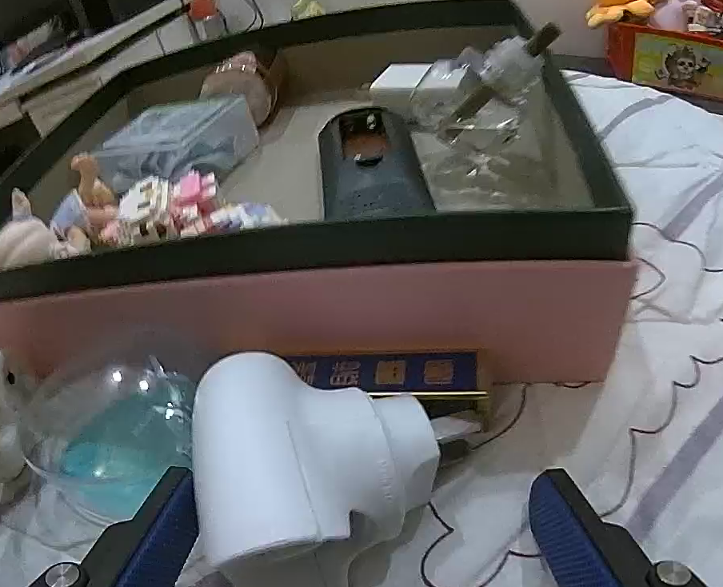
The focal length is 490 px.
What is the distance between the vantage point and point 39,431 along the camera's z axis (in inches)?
5.86

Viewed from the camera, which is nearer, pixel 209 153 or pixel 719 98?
pixel 209 153

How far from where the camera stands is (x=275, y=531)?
74mm

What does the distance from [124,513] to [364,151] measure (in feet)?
0.559

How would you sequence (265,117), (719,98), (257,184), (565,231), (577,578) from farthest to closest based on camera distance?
(719,98), (265,117), (257,184), (565,231), (577,578)

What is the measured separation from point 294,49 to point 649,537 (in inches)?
12.50

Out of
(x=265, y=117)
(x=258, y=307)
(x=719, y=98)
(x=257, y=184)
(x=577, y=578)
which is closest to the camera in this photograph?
(x=577, y=578)

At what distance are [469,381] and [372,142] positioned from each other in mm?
132

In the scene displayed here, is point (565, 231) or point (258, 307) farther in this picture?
point (258, 307)

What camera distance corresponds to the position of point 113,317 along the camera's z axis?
138mm

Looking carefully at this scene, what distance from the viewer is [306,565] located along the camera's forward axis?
92mm

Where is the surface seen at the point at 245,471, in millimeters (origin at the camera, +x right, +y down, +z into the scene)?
(-21, 32, 83)

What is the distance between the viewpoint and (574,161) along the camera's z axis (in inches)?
5.53

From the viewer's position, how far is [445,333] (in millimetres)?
124

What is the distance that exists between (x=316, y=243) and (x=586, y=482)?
90 millimetres

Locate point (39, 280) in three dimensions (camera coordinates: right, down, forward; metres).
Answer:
(-0.103, -0.007, 0.134)

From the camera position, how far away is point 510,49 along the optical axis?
17.5cm

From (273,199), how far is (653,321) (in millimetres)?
169

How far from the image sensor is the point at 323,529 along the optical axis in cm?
7.7

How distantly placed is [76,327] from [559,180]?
176 millimetres

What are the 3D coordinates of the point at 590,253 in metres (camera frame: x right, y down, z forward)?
(0.051, -0.010, 0.102)

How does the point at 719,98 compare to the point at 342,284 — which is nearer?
the point at 342,284

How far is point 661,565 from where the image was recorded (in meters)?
0.065
